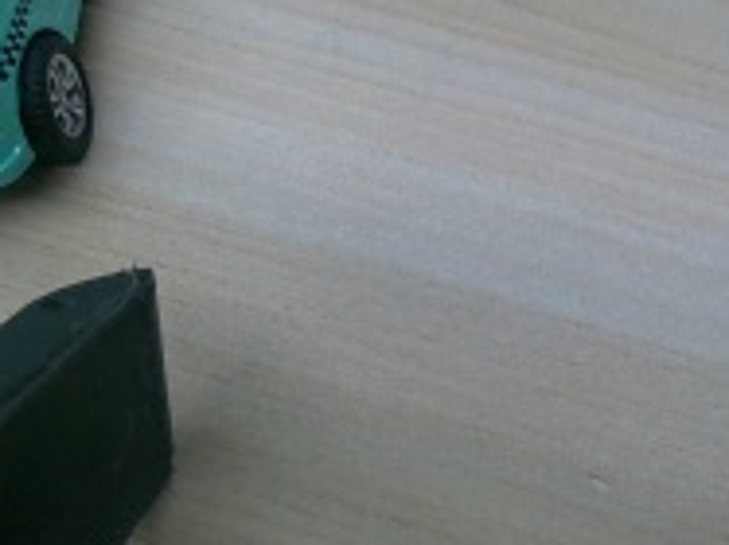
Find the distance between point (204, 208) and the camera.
It's roughly 11.8 centimeters from the lens.
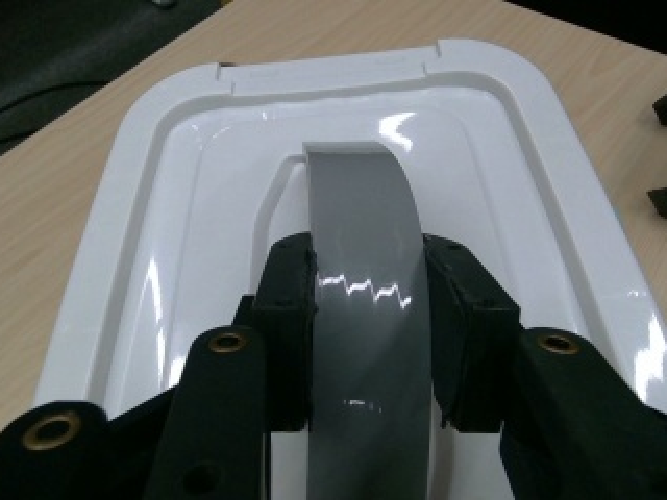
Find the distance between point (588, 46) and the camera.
It's roughly 40.5 centimeters from the lens.
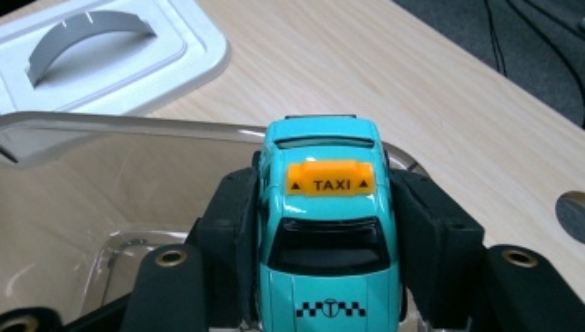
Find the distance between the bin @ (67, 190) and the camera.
It's roughly 24.6 centimeters from the lens.
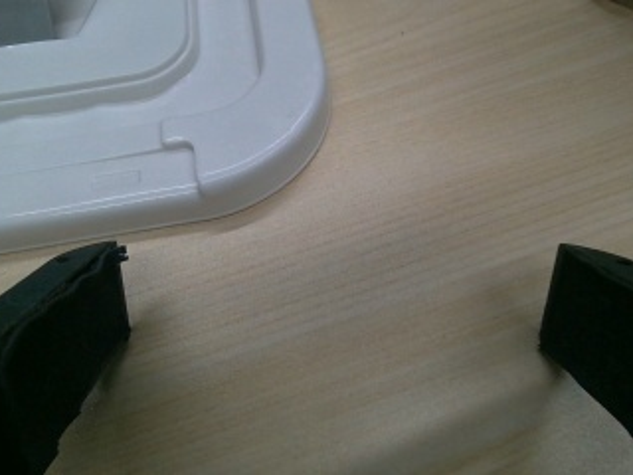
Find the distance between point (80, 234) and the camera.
It's roughly 10.5 centimeters from the lens.
